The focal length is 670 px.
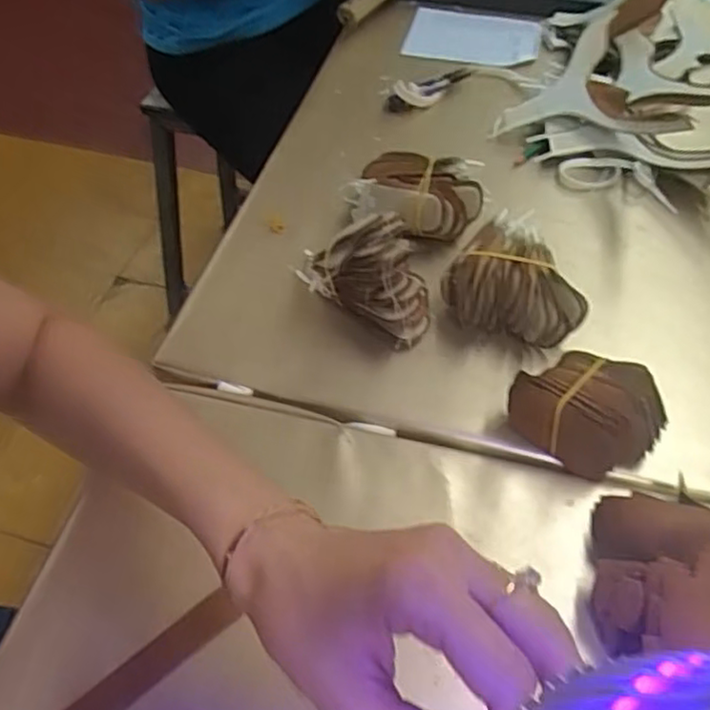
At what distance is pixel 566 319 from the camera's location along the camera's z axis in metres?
0.47

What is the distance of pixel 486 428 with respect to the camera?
1.482 feet

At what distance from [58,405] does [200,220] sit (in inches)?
48.43

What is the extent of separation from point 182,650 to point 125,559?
6.5 centimetres

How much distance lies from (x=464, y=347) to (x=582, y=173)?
0.23 m

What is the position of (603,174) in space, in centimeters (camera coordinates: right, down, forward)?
(21.8, -15.9, 59.2)

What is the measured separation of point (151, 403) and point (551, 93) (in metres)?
0.47

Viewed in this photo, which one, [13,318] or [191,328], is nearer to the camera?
[13,318]

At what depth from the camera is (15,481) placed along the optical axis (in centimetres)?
112.3

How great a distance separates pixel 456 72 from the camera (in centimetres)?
67.2

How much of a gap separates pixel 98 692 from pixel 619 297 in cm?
43.6

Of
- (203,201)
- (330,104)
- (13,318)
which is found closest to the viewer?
(13,318)

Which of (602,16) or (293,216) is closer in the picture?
(293,216)

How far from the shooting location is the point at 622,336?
0.51m

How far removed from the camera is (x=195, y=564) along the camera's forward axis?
38.1 centimetres

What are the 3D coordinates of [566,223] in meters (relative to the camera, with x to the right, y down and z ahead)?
(0.171, -0.106, 0.546)

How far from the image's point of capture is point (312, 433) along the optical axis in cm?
43.6

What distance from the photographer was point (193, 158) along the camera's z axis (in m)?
1.50

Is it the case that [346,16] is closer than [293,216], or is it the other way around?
[293,216]

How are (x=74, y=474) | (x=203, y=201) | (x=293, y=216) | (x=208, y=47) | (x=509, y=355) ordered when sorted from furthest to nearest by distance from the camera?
(x=203, y=201) → (x=74, y=474) → (x=208, y=47) → (x=293, y=216) → (x=509, y=355)

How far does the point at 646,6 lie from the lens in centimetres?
65.3

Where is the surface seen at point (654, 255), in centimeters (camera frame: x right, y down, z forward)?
(24.0, -8.0, 54.2)

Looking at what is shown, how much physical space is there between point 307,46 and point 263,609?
0.78 meters
